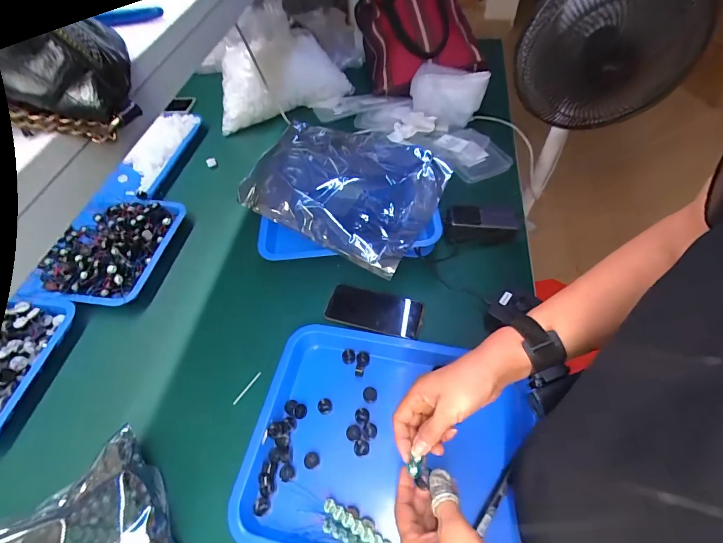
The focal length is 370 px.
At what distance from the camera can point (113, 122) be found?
0.259 metres

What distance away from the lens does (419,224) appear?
2.163 ft

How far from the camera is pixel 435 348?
1.868 ft

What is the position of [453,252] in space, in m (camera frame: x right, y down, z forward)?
(0.168, -0.035, 0.675)

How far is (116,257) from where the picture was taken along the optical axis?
68.3cm

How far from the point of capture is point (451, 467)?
474 millimetres

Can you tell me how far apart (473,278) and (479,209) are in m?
0.150

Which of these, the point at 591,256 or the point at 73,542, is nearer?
the point at 73,542

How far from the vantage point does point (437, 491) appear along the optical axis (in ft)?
1.156

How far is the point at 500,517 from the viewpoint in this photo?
447 mm

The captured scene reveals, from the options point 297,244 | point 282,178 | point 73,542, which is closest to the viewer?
point 73,542

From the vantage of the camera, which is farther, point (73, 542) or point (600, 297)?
point (73, 542)

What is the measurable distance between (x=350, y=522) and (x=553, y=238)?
4.649ft

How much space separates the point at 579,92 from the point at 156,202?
0.858 meters

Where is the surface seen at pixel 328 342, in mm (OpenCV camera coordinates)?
(-54, 116, 601)

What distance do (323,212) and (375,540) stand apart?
1.588ft

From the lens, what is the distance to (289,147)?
27.64 inches

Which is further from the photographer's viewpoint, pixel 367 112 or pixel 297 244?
pixel 367 112

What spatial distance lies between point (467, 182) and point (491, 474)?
55.8 cm

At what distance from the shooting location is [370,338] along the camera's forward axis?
0.586m

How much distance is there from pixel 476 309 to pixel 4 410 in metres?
0.765

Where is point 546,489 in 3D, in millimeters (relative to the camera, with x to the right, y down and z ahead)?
(153, 179, 304)

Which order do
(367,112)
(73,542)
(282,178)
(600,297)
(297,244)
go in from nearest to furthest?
(600,297) → (73,542) → (297,244) → (282,178) → (367,112)
